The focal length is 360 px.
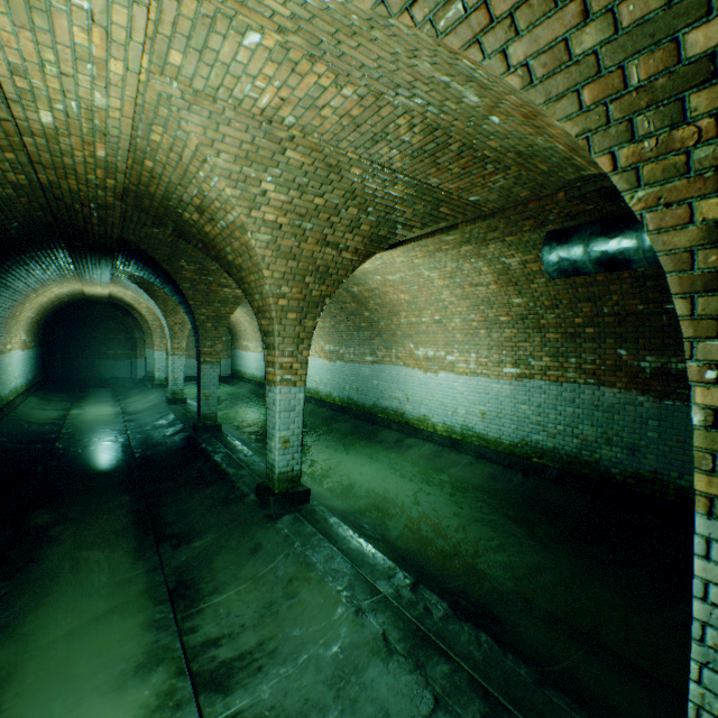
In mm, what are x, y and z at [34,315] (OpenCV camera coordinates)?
(-12736, -1694, 14078)

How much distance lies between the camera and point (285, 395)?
17.4 ft

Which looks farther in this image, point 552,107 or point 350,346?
point 350,346

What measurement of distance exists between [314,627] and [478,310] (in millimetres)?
6555

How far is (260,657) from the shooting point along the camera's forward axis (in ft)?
10.4

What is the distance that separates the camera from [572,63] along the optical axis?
1.43 metres

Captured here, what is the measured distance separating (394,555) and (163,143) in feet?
17.0

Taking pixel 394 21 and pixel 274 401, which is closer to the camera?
pixel 394 21

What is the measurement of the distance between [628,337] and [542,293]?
5.03 ft

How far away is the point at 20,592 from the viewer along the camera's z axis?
4090 mm

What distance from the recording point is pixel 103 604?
3.96 meters

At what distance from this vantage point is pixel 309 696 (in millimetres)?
2801

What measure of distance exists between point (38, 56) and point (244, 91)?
1266 millimetres

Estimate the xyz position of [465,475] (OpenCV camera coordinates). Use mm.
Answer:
(2288, 2505, 7746)

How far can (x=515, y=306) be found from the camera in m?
7.19

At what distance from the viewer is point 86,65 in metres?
2.38

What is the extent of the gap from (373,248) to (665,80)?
3992 millimetres

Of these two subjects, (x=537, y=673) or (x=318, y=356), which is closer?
(x=537, y=673)

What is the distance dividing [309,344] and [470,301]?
4206 mm

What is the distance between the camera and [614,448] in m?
6.11

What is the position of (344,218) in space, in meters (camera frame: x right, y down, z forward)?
(-0.18, -1.77, 4.52)

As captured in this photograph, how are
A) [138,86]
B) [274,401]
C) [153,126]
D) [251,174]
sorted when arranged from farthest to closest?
1. [274,401]
2. [251,174]
3. [153,126]
4. [138,86]

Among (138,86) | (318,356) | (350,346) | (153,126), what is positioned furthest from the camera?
(318,356)
